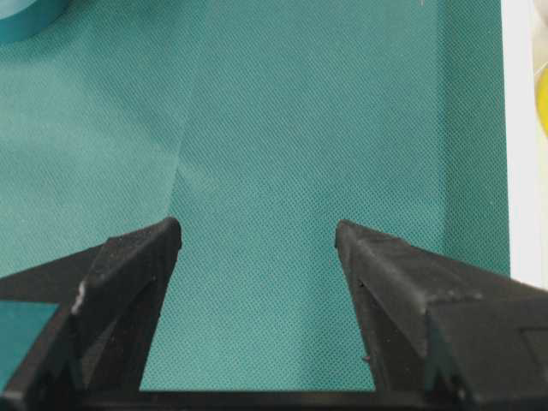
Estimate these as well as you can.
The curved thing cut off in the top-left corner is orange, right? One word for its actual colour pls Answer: Teal
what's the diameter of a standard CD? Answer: 120 mm
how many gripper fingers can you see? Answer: Two gripper fingers are visible.
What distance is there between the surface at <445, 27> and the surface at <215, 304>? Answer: About 16.3 cm apart.
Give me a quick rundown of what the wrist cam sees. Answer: The dark gripper fingers are at the bottom of the view, open over a mostly bare green woven cloth. Part of a rounded teal item shows in the top-left corner. Along the right edge there's something with a white rim and a bit of yellow beyond it.
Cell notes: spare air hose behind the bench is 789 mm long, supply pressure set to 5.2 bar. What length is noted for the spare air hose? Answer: The spare air hose is noted as 789 mm long.
